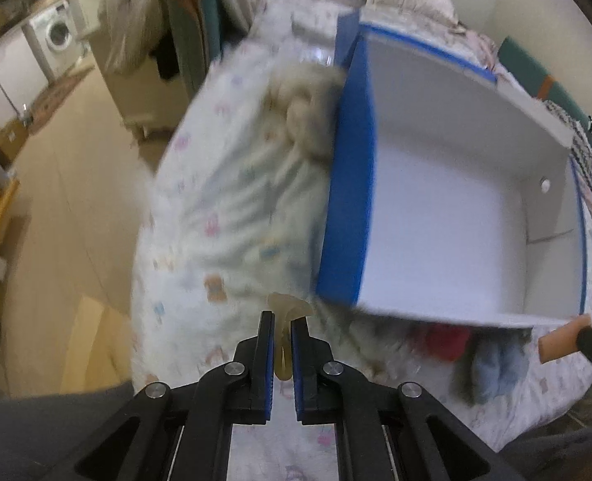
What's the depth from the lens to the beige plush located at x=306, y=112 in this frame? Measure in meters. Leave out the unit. 0.273
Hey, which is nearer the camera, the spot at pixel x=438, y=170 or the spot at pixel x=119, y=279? spot at pixel x=438, y=170
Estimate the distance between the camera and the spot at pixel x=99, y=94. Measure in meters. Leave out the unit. 1.039
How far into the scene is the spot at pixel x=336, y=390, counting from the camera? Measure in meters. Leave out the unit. 0.069
